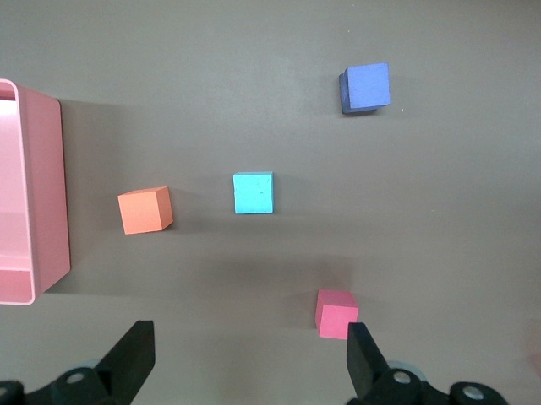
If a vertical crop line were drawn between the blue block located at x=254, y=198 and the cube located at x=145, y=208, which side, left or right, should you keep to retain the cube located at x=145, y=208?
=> Left.
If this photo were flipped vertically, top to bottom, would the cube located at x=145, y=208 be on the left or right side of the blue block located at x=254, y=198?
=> Left.
